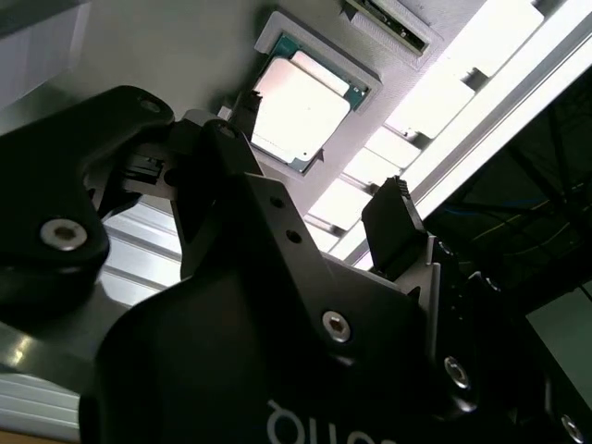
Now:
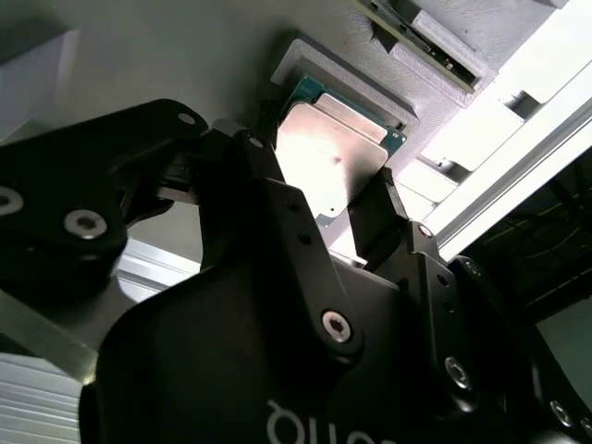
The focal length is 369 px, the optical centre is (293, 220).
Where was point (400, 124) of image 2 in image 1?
[366, 88]
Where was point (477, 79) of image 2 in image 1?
[426, 45]
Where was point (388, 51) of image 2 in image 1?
[350, 20]
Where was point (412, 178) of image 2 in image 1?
[379, 144]
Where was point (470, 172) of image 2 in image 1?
[431, 140]
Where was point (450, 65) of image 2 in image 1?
[403, 33]
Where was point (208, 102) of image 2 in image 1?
[201, 67]
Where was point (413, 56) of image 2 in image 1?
[371, 24]
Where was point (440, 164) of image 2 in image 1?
[406, 133]
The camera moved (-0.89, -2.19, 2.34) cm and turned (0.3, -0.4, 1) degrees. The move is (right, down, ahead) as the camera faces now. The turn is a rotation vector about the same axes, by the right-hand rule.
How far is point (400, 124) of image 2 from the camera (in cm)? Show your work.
Match in image 1: (366, 88)
Lens distortion: small
Corrected for the turn = (366, 88) rotated by (-0.3, 0.4, -1) degrees = (366, 89)
Parallax in y = 89 - 124 = -35 px
Pixels from centre = 89 - 220 = -131 px
Depth = (focal length * move down - pixels from centre * move ahead) / parallax = (369 * (-2.19) - (-131) * 2.34) / (-35) = (-808.11 - (-306.54)) / (-35) = -501.57 / (-35) = 14.3 cm
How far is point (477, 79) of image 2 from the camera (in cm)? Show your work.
Match in image 1: (426, 45)
Lens distortion: small
Corrected for the turn = (426, 45) rotated by (-0.3, 0.4, -1) degrees = (426, 45)
Parallax in x = 426 - 477 = -51 px
Pixels from centre = 426 - 293 = 133 px
Depth = (focal length * move right - pixels from centre * move ahead) / parallax = (369 * (-0.89) - 133 * 2.34) / (-51) = (-328.41 - 311.22) / (-51) = -639.63 / (-51) = 12.5 cm
